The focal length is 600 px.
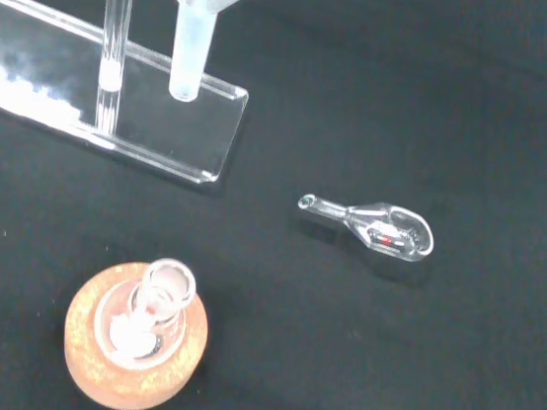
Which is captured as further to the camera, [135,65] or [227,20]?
[227,20]

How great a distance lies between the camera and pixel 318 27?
57.5 centimetres

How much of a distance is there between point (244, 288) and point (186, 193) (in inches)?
3.26

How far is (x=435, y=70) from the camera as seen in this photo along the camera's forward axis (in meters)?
0.596

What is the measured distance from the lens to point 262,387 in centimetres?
37.7

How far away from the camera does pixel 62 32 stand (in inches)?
18.60

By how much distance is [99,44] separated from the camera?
47.7 centimetres

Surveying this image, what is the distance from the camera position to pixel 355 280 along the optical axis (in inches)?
17.34

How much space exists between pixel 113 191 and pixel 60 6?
0.174 m

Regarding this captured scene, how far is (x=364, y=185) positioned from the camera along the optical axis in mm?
491

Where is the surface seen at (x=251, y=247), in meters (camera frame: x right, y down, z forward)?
(-0.016, 0.030, 0.427)

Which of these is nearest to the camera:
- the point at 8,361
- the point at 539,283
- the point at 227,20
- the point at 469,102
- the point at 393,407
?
the point at 8,361

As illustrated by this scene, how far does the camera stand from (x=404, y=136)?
1.754 ft

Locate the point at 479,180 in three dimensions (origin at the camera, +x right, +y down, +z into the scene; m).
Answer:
(0.181, -0.022, 0.535)

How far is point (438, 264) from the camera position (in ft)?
1.549

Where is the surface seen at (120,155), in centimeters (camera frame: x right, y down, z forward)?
(-10.9, -3.5, 43.2)

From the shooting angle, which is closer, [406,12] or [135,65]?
[135,65]

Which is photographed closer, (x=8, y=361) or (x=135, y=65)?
(x=8, y=361)

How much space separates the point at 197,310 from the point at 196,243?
70mm

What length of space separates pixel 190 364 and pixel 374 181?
0.757 ft

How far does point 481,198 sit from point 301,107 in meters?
0.174

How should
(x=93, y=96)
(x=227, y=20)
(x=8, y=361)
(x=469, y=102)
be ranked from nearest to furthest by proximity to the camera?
1. (x=8, y=361)
2. (x=93, y=96)
3. (x=227, y=20)
4. (x=469, y=102)

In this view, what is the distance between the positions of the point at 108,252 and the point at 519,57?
49.0cm
